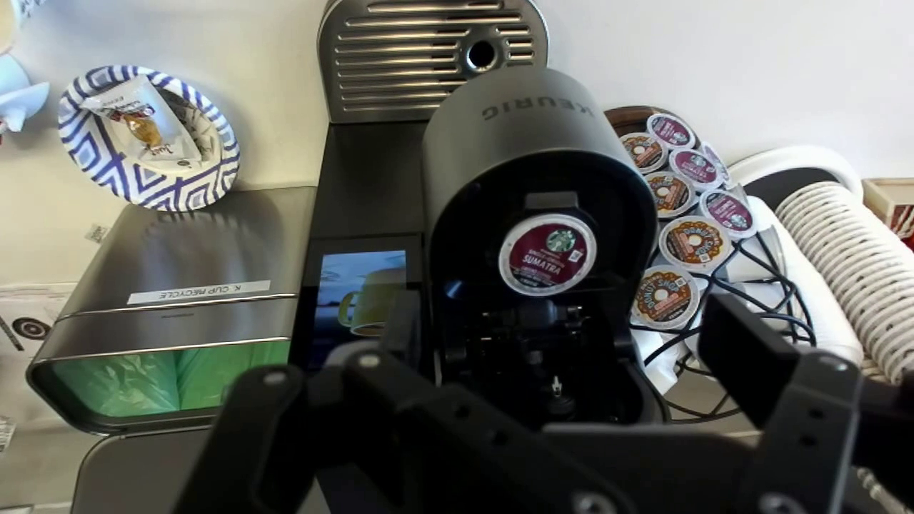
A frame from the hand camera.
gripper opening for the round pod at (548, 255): 0.050 meters.
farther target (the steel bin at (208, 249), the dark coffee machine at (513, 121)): The steel bin.
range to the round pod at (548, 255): 0.264 meters.
